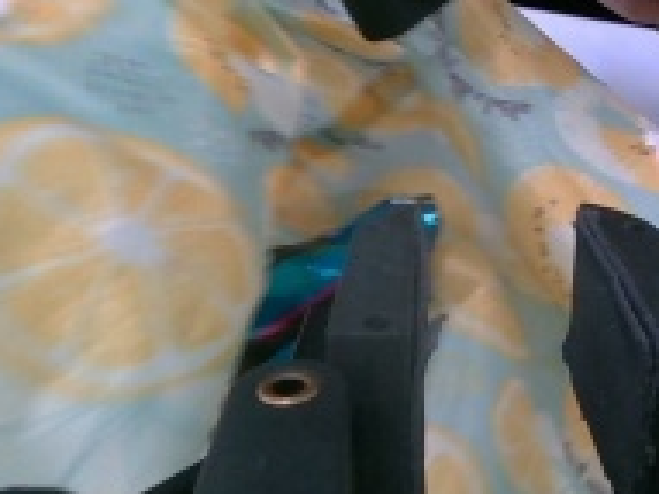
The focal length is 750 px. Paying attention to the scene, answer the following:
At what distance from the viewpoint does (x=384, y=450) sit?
0.070m

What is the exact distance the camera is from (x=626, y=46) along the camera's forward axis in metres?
0.365

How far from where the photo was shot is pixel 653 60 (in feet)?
1.173

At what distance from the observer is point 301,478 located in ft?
0.186

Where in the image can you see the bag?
(43,236)
